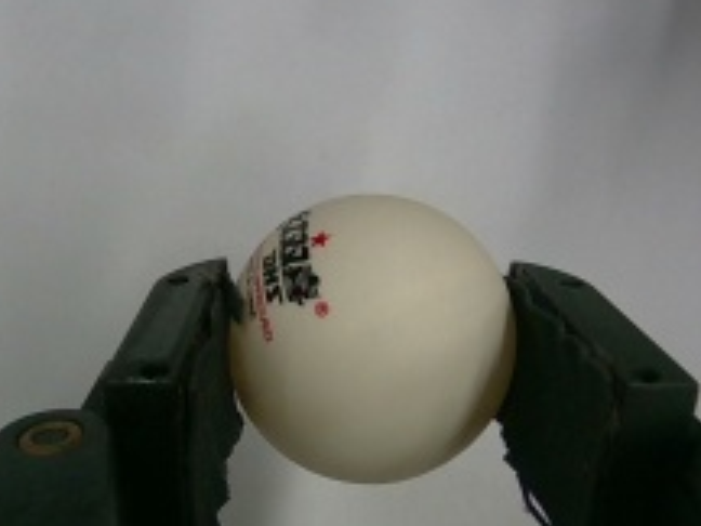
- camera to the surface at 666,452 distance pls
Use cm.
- About 6.7 centimetres from the camera.
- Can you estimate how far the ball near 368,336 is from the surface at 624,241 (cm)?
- Approximately 13.8 centimetres.
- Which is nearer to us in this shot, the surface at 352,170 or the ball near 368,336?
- It's the ball near 368,336.
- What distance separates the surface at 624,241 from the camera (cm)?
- 19.6 centimetres from the camera.
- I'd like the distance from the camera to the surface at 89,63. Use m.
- It's roughly 0.186 metres from the lens.
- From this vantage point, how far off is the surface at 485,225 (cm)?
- I'd say 19.2 centimetres.
